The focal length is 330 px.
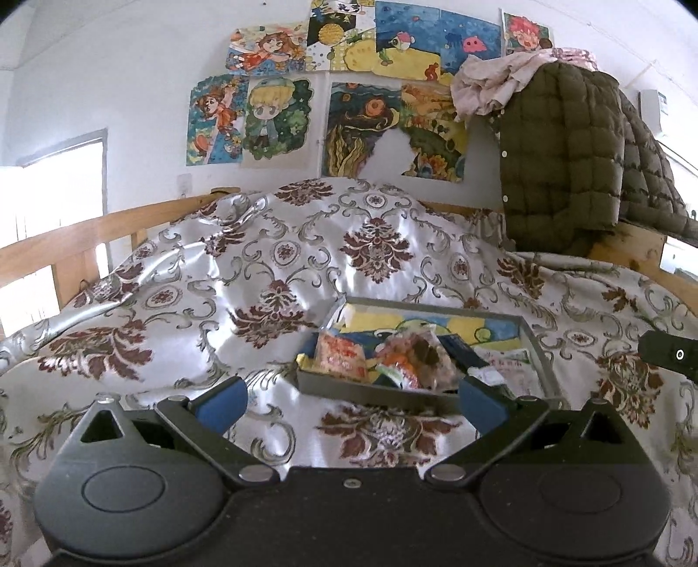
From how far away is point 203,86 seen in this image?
1.001 meters

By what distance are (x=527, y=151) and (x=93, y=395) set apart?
1.058 m

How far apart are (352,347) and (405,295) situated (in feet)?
0.732

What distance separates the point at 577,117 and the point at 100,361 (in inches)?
42.38

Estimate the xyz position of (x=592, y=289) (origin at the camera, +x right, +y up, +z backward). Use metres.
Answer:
(0.507, 0.023, -0.554)

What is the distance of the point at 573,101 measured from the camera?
599 mm

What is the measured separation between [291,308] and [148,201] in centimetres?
105.4

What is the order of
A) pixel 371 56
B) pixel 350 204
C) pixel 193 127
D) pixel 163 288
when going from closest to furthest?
pixel 163 288, pixel 350 204, pixel 371 56, pixel 193 127

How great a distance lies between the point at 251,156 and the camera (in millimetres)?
1113

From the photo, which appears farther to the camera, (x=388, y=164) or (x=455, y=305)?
(x=388, y=164)

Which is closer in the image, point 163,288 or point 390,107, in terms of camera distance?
point 163,288

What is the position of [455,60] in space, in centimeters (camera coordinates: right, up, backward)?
(39.4, 92.2, -95.6)

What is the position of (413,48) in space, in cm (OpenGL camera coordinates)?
(23.1, 95.6, -94.9)

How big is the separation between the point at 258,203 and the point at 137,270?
43.4cm

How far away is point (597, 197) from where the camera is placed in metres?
0.580

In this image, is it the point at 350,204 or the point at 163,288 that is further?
the point at 350,204

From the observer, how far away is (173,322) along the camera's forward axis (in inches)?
16.98

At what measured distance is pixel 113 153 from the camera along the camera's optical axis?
3.556 ft

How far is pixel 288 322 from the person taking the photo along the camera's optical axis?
21.90 inches

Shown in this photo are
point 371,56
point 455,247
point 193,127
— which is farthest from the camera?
point 193,127

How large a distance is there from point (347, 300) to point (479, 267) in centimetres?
32.2

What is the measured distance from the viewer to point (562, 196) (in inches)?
28.42

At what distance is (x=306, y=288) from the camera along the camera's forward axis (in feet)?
2.073
